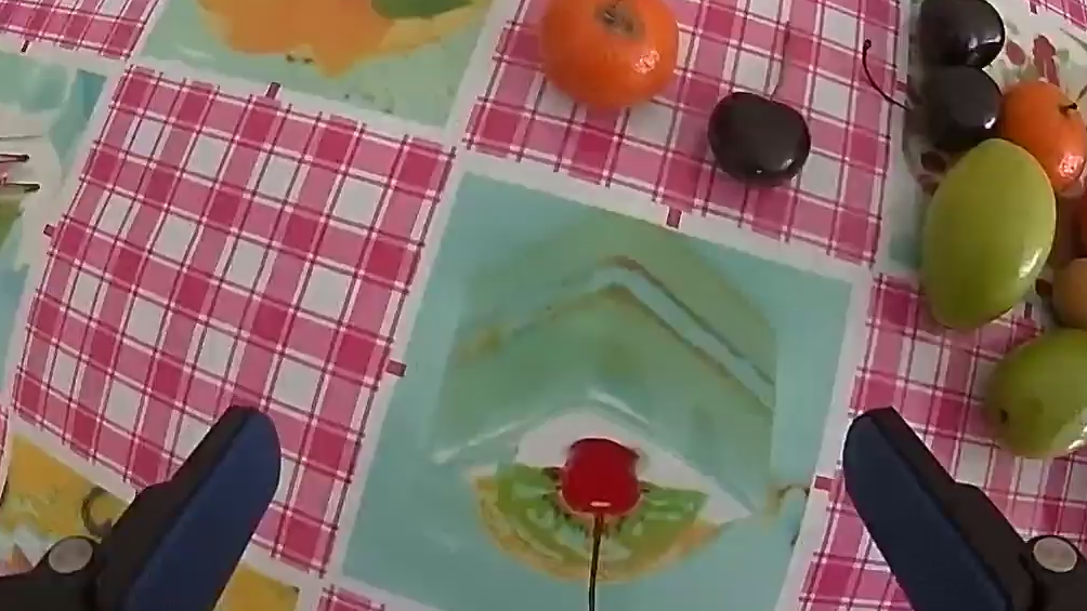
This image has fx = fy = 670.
**In the real world, how wide is the dark cherry seen at (757, 136)?**
approximately 2.8 cm

